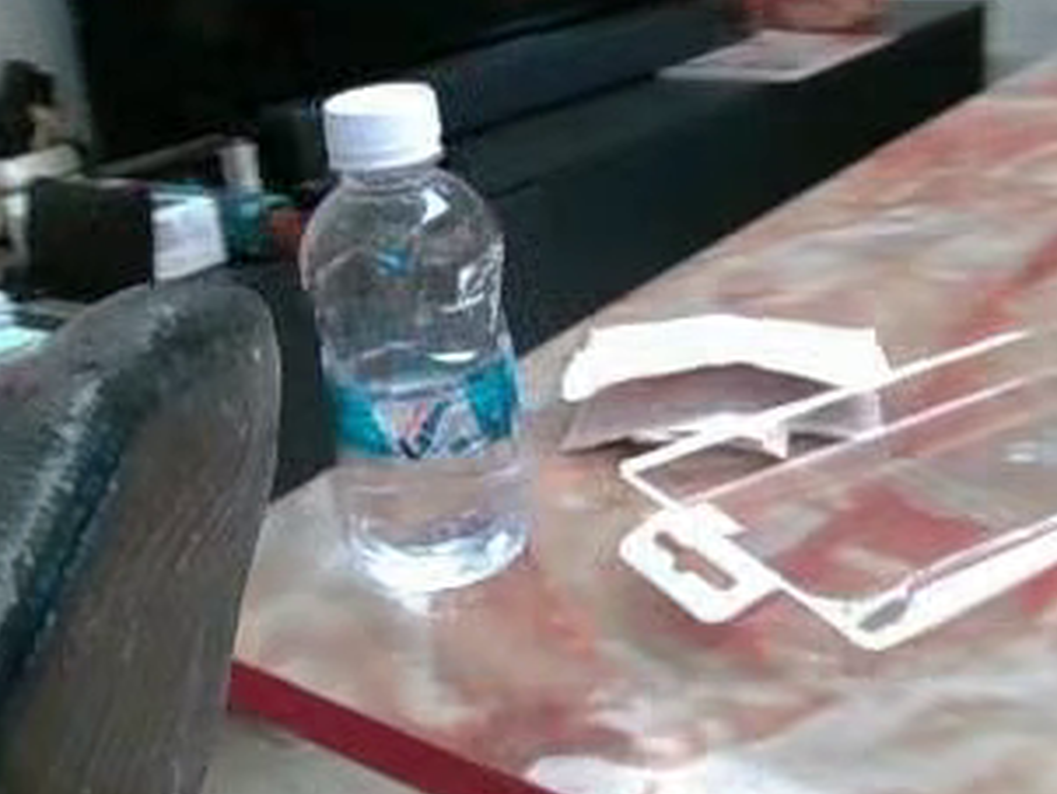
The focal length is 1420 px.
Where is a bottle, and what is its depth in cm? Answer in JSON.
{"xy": [404, 246], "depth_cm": 35.2}
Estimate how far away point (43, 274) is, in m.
1.178
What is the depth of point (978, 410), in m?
0.447
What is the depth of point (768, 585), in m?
0.343
